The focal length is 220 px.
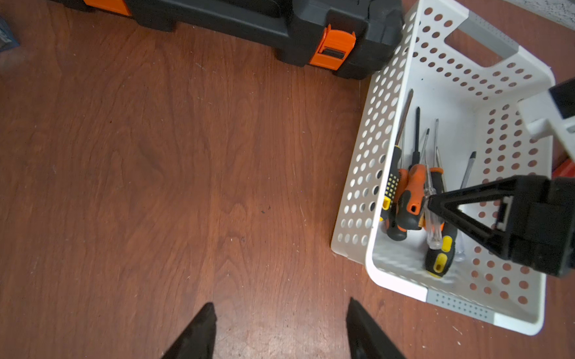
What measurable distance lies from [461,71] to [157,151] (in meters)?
0.403

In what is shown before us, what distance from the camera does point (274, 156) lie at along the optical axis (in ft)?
0.843

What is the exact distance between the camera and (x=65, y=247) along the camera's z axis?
0.191 metres

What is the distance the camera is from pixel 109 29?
0.228 m

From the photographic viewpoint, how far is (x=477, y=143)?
34.1 centimetres

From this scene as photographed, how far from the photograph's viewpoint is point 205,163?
23.5cm

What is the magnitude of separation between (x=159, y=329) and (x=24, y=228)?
14.2 centimetres

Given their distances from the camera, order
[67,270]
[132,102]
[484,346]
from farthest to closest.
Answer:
[484,346], [132,102], [67,270]

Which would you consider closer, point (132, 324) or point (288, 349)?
point (132, 324)

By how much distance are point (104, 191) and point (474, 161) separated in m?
0.473

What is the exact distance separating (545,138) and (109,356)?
51.0cm

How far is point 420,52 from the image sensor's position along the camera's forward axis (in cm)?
30.5

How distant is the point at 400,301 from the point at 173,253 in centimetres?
27.0

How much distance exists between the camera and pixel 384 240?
279 mm

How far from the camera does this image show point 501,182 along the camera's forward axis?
0.207 metres

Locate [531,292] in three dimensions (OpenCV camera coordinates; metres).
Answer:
(0.256, 0.110, 0.234)

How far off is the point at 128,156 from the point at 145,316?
0.143 m

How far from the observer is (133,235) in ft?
0.677

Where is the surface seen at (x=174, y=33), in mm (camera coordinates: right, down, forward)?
(-126, -152, 246)

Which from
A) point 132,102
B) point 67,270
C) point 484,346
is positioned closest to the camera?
point 67,270

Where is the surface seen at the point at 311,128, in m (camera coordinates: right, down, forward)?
(0.030, -0.059, 0.276)
